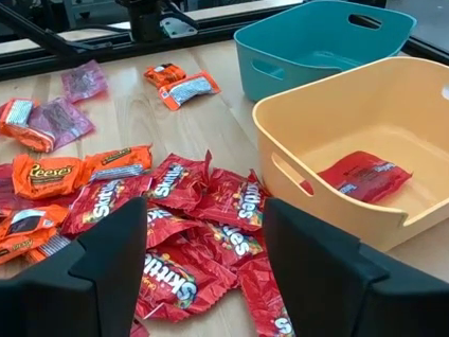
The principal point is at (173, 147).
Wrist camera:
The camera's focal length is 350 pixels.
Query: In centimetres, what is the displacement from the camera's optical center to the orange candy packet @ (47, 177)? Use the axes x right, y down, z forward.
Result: (-12.7, 2.9, 34.3)
